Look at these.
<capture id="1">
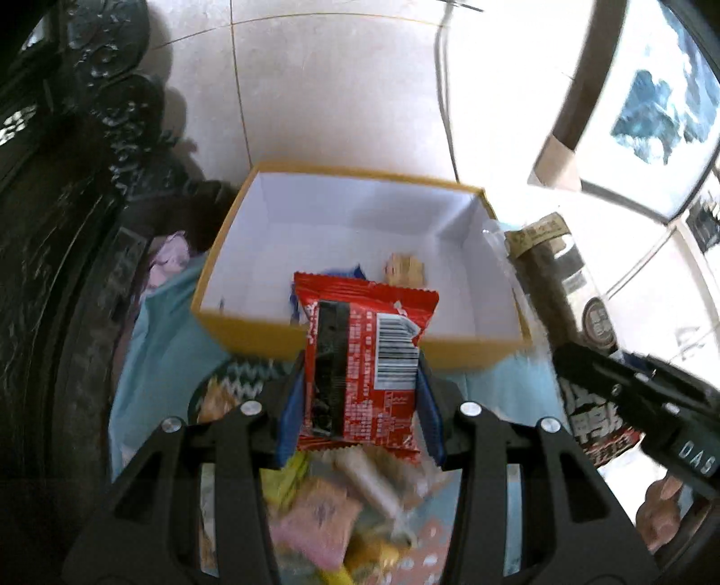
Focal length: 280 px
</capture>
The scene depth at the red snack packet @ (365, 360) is 10 centimeters.
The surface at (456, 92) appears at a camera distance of 28 centimeters.
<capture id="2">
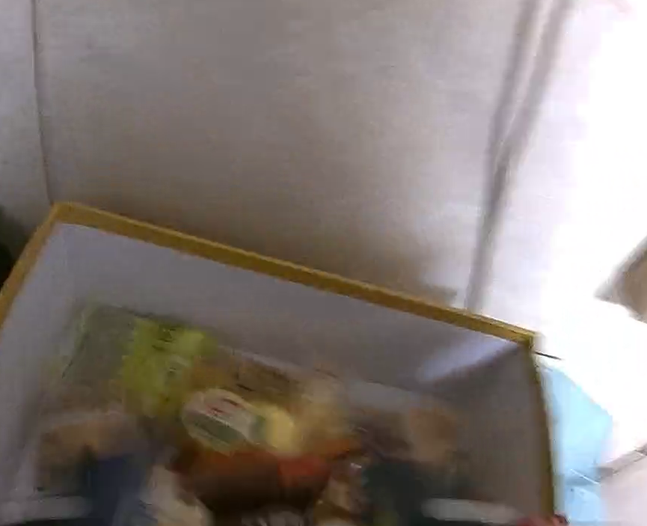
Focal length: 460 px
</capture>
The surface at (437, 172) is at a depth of 28 centimeters.
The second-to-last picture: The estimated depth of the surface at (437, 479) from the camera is 23 centimeters.
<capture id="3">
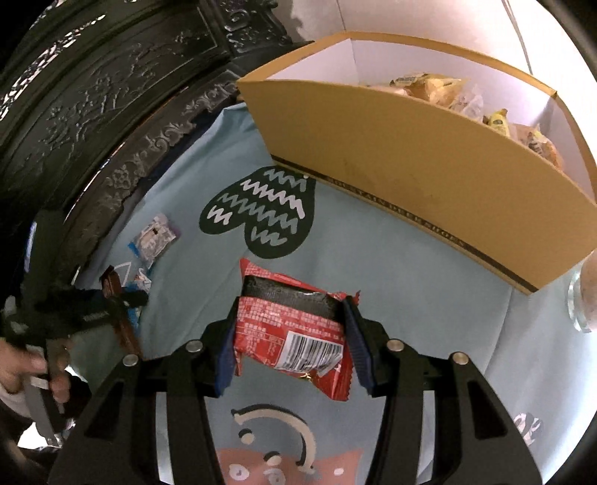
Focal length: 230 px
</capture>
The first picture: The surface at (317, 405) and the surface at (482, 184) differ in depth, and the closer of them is the surface at (317, 405).
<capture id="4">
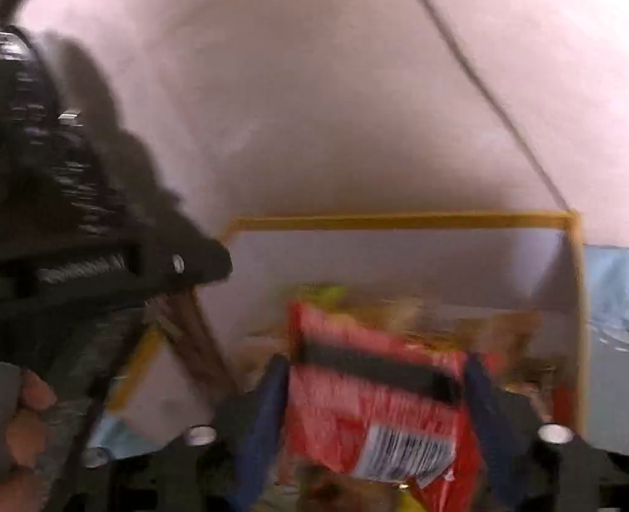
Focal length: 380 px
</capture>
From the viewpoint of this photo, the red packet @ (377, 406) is 11 centimeters away.
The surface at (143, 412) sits 29 centimeters from the camera.
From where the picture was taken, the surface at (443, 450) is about 10 centimeters away.
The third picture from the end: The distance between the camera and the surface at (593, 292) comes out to 38 centimeters.
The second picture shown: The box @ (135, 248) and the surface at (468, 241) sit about 23 centimeters from each other.
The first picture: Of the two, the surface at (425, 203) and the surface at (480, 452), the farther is the surface at (425, 203).
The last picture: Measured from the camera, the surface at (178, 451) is 7 centimeters away.
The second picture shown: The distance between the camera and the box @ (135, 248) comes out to 26 centimeters.
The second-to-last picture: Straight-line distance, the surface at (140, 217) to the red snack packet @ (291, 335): 31 centimeters.
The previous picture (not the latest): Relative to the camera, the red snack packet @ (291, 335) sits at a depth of 10 centimeters.
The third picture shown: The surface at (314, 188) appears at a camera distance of 24 centimeters.
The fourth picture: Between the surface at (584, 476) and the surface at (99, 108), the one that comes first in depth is the surface at (584, 476).
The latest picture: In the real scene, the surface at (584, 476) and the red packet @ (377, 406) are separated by 7 centimeters, point to point.
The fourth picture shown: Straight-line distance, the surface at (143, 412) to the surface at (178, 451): 27 centimeters.
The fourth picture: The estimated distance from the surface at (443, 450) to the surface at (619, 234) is 31 centimeters.
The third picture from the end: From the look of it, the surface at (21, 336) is 21 centimeters from the camera.
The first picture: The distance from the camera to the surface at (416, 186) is 35 centimeters.
